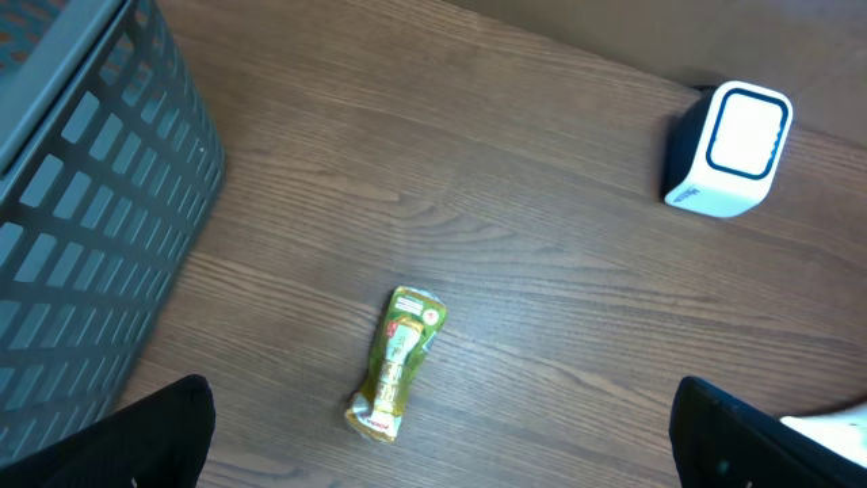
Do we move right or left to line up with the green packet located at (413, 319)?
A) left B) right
A)
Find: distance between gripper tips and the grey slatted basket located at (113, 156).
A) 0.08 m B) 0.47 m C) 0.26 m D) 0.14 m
C)
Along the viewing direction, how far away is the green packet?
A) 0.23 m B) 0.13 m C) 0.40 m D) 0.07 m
C)
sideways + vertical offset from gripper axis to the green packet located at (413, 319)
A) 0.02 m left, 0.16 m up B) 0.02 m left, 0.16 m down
B)
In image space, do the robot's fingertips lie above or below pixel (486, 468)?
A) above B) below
A)
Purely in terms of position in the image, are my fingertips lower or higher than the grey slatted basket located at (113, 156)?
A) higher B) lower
B)
